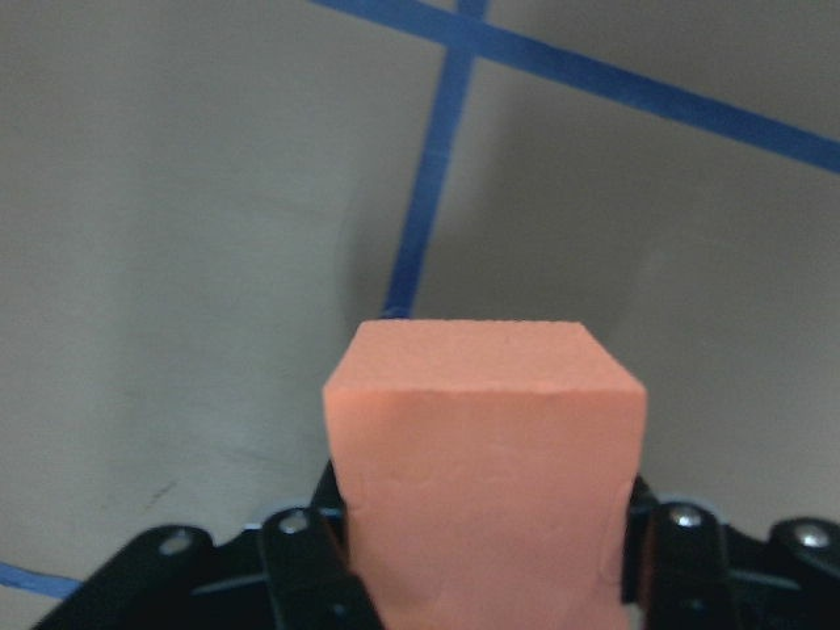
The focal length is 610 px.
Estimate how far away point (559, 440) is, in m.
0.117
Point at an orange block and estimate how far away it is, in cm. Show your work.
Position in the image: (486, 439)
Edges: (336, 475), (634, 475)
Size in the image = 634 − 336 = 298 px
Actual size ≈ 5.8 cm
Depth = focal length × actual size / size in the image = 610 × 5.8 / 298 = 11.9 cm
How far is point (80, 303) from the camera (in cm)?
20.7
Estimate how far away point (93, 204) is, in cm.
20.0
